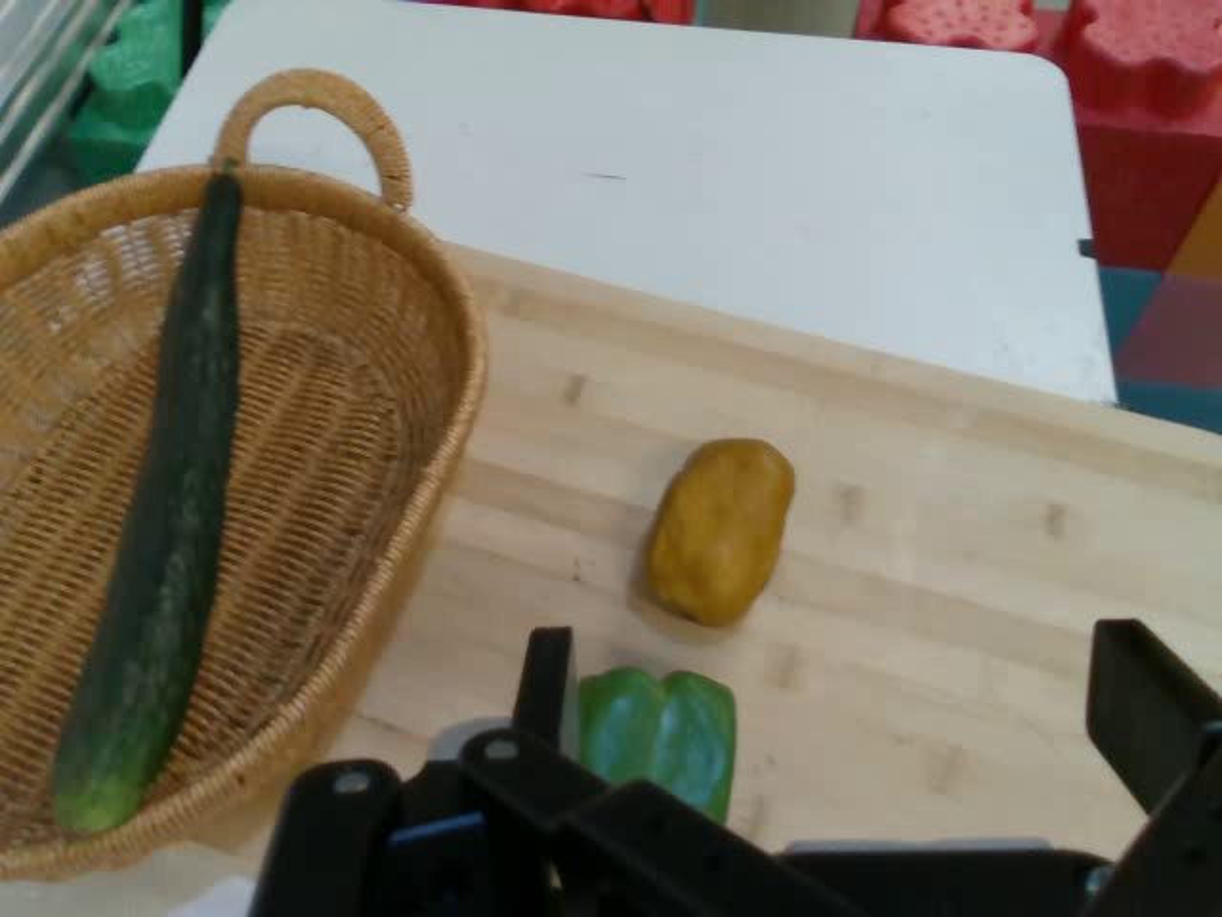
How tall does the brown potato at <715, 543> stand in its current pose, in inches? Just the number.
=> 2.0
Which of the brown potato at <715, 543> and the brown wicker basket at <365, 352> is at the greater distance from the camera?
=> brown wicker basket
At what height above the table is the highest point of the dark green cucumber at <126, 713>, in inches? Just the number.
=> 3.4
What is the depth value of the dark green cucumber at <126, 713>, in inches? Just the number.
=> 16.2
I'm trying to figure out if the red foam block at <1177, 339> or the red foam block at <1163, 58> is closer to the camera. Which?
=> red foam block at <1163, 58>
